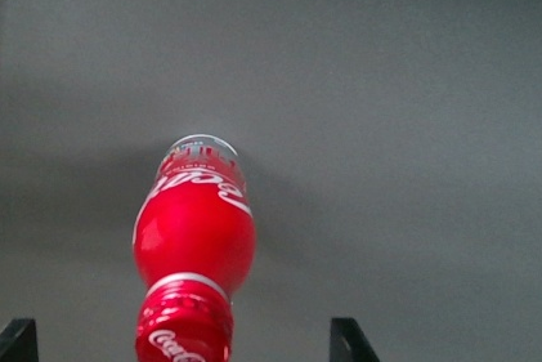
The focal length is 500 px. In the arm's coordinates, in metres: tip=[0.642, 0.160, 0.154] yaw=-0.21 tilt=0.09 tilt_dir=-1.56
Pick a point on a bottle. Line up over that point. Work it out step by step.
Bottle: at (193, 242)
Spot straight below the gripper: (178, 326)
Error right in the picture ≈ 0.005 m
Error up in the picture ≈ 0.019 m
Picture right, in the arm's axes = (cos(yaw), sin(yaw)) = (cos(-0.21), sin(-0.21)) = (0.978, -0.208)
Picture up, in the arm's axes = (-sin(yaw), cos(yaw)) = (0.208, 0.978)
Move = error right × picture right + error up × picture up = 0.005 × (0.978, -0.208) + 0.019 × (0.208, 0.978) = (0.009, 0.018) m
Goal = tip + move = (0.642, 0.160) + (0.009, 0.018) = (0.651, 0.178) m
Length of the move = √(0.009² + 0.018²) = 0.02012 m
Lined up already (within 0.02 m)? 0.02012 ≥ 0.02, so no
